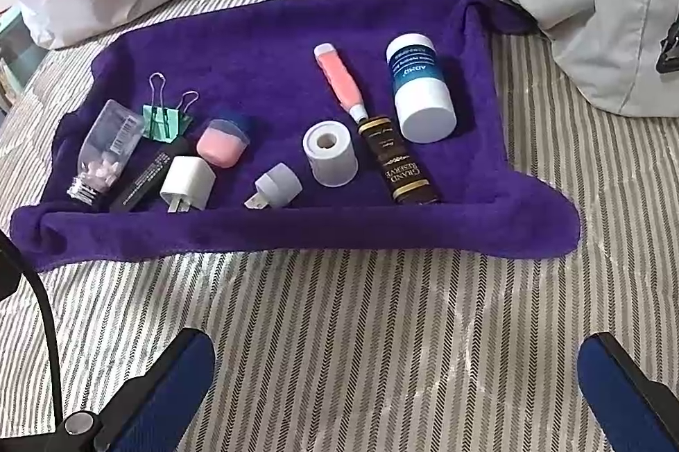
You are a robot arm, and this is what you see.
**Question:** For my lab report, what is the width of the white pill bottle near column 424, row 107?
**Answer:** 0.033 meters.

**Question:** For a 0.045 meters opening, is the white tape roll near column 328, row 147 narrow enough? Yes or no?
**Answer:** Yes.

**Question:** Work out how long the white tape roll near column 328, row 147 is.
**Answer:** 0.041 meters.

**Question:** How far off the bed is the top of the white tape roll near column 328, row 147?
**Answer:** 0.035 meters.

